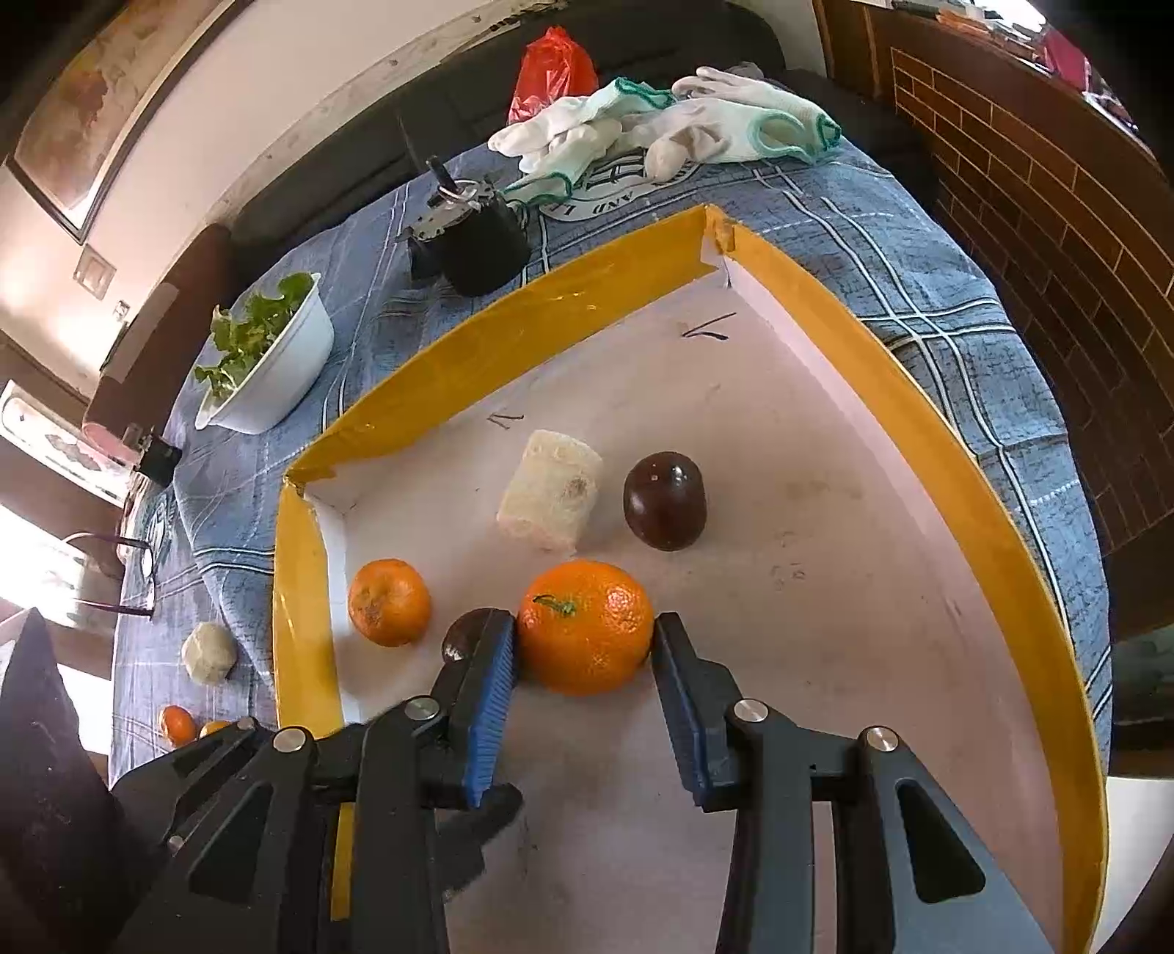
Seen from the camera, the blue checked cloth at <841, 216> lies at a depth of 6 inches.
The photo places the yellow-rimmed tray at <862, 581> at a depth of 4 inches.
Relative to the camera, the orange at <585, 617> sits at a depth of 4 inches.
